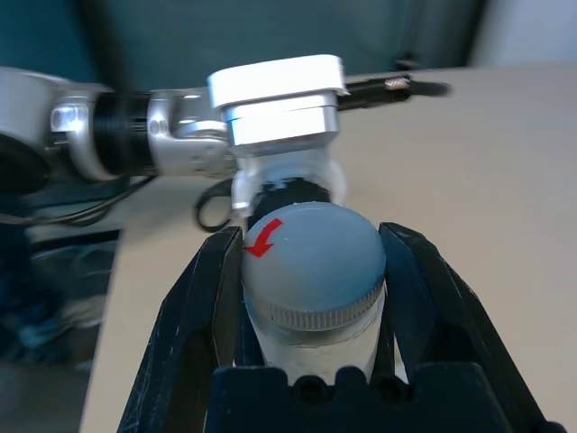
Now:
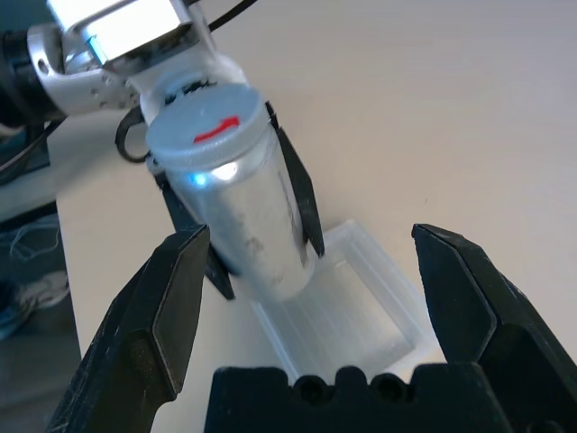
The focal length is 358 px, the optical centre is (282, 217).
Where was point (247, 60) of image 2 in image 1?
[336, 156]
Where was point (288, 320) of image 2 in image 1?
out of view
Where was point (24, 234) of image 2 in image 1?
[90, 252]
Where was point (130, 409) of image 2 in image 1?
on the gripper
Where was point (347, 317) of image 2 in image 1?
out of view
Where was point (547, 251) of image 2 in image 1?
out of view
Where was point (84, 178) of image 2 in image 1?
[154, 234]
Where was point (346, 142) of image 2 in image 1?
hidden
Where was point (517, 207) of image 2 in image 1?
out of view
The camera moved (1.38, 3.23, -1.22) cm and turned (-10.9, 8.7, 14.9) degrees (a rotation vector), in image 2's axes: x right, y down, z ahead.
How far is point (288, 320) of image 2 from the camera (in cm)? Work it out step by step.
Match in image 1: out of view, so can't triangulate
Depth by eye ≈ 27.1 cm
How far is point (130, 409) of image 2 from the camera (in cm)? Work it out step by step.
Match in image 1: it moves with the camera, so can't triangulate
Depth by eye ≈ 7.3 cm
